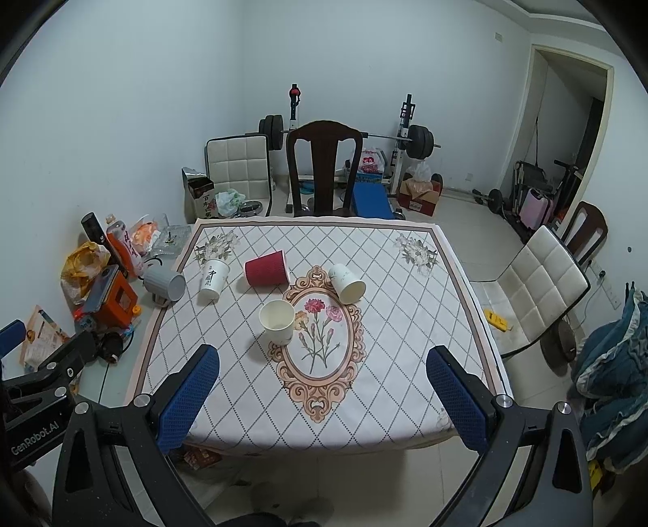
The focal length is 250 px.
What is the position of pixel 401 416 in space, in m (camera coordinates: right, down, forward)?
(0.162, 0.285, 0.431)

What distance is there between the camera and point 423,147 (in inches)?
72.00

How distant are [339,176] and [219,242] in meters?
1.85

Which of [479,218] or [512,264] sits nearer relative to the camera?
[512,264]

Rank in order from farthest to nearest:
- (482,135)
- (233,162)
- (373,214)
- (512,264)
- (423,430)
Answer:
(482,135) → (373,214) → (233,162) → (512,264) → (423,430)

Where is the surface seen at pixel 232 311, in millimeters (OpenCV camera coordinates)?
(-223, 90, 592)

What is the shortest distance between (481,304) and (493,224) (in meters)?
1.91

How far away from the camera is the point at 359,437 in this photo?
403 millimetres

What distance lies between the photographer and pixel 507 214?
93.59 inches

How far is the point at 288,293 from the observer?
63.7cm

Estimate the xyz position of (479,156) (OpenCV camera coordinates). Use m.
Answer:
(1.831, -1.387, 2.244)

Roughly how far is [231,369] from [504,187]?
347.4 centimetres

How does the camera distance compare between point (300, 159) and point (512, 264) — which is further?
point (300, 159)

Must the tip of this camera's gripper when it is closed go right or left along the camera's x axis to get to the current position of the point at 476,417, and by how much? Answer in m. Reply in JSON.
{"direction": "right", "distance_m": 0.053}

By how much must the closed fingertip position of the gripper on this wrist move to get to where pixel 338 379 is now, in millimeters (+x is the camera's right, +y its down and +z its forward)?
(33, 180, 358)

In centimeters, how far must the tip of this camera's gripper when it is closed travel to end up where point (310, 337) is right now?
43.9

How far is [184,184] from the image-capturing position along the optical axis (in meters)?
1.13

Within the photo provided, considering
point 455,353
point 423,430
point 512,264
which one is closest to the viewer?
point 423,430

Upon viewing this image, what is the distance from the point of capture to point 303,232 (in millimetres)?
812

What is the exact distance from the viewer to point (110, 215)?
0.51m

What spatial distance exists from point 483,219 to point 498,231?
0.24m

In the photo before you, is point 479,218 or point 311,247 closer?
point 311,247

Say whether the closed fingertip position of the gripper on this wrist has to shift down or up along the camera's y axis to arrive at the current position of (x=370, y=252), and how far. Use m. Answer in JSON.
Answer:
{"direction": "up", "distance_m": 0.108}

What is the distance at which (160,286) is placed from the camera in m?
0.55

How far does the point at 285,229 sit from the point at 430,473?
127.2cm

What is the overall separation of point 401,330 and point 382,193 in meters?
1.65

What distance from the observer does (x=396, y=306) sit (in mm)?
621
